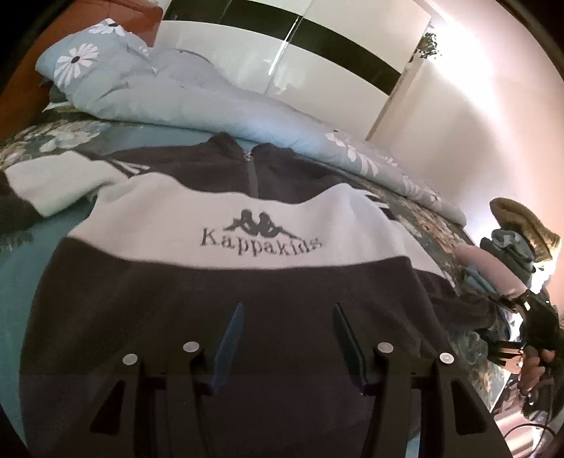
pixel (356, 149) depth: 67.2 centimeters
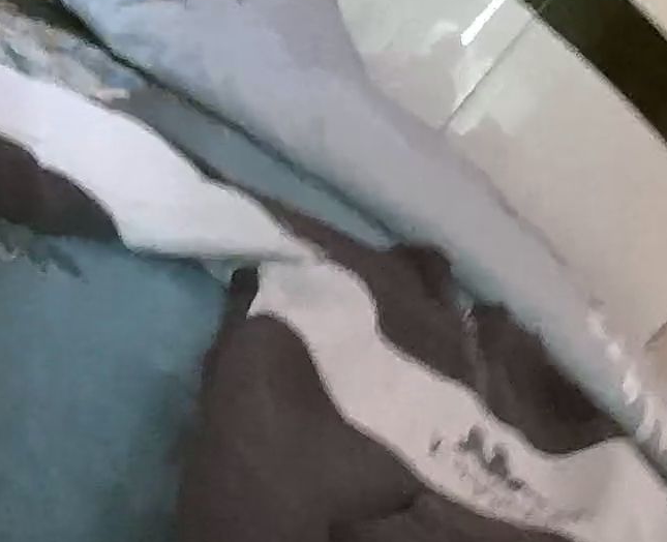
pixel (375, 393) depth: 32.5 centimeters
